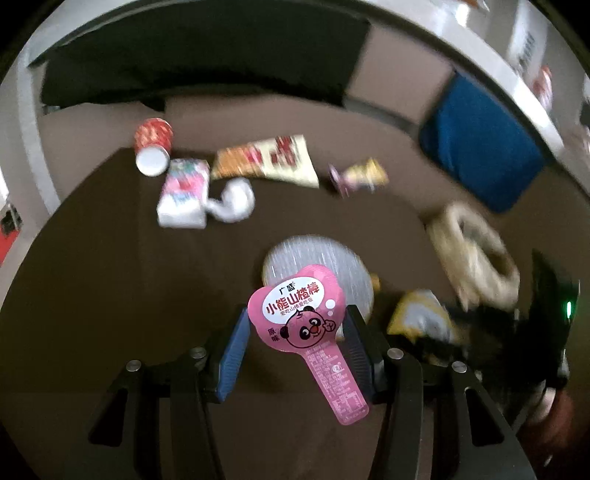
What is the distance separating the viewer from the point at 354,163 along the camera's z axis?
1.208ft

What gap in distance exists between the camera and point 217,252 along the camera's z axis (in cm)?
21.6

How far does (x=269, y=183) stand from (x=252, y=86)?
0.15m

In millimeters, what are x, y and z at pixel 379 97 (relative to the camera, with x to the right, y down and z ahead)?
(128, -232, 272)

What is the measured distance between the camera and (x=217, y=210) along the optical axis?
0.22m

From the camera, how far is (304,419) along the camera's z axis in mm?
134

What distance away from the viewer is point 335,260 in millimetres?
227

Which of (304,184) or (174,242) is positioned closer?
(174,242)

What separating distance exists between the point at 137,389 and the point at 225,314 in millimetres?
127

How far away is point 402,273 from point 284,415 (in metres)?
0.21

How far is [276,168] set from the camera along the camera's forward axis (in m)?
0.32

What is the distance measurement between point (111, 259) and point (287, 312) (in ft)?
0.65

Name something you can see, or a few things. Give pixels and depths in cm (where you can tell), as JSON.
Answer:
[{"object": "tissue pack", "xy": [184, 192], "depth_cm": 22.9}, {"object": "yellow-white snack bag", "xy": [269, 159], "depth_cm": 32.4}, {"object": "blue cushion", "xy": [479, 148]}, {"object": "pink bear-print wrapper", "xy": [302, 325], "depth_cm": 10.9}, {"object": "brown seat", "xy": [283, 117], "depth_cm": 31.0}, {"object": "red paper cup", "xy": [153, 146], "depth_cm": 24.5}]

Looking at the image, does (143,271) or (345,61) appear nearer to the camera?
(143,271)

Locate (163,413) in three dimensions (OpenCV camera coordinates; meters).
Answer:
(-0.095, 0.119, 0.110)

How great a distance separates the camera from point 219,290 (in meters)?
0.19

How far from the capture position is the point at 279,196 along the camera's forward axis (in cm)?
30.0

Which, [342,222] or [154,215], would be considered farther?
[342,222]
